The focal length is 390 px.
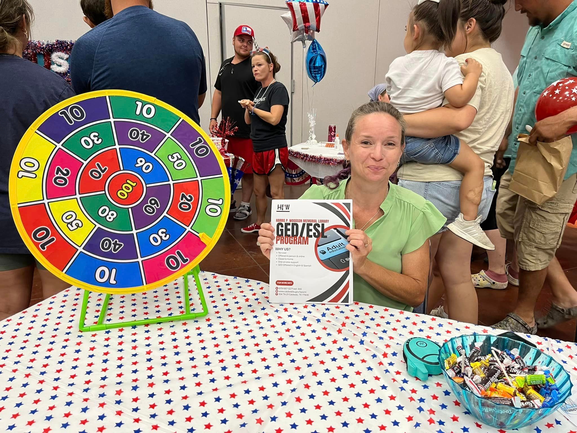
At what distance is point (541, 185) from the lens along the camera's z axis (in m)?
1.89

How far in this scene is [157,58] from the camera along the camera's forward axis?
4.56ft

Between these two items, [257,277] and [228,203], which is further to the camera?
[257,277]

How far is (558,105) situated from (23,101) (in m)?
2.15

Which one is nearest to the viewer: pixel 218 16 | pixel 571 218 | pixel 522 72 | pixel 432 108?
pixel 432 108

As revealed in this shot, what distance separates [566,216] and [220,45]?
4.82 metres

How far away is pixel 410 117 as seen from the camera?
171 centimetres

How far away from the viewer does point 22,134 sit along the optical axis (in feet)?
4.72

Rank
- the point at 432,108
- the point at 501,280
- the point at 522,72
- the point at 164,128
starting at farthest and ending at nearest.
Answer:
1. the point at 501,280
2. the point at 522,72
3. the point at 432,108
4. the point at 164,128

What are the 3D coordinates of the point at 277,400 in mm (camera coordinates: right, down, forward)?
(-24, 391, 840)

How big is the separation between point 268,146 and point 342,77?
137 inches

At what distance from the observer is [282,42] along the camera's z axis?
5.80 m

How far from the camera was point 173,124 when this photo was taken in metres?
1.09

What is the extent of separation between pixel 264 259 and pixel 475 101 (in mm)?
2215

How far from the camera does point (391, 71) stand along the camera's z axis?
1793mm

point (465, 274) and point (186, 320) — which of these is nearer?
point (186, 320)

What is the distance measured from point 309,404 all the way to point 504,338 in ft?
1.51

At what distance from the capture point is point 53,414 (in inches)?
31.3

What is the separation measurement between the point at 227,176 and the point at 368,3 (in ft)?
20.8

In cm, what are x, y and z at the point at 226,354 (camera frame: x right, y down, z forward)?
(-16, 34, 99)

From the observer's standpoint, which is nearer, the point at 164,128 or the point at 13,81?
the point at 164,128

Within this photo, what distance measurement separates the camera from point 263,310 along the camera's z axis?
1.18 metres

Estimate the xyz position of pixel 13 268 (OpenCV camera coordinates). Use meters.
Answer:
(-1.05, 0.20, 1.50)
